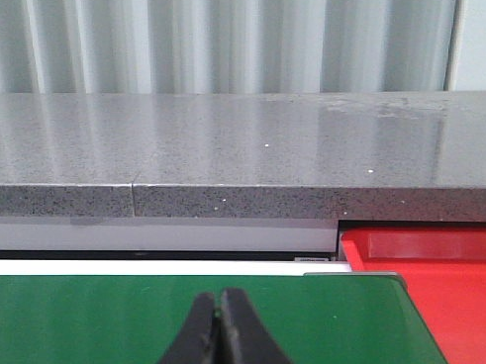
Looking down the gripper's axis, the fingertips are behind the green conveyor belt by 0.162 m.
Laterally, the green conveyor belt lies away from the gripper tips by 0.143 m left.
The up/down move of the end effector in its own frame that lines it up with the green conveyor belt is 0.131 m down.
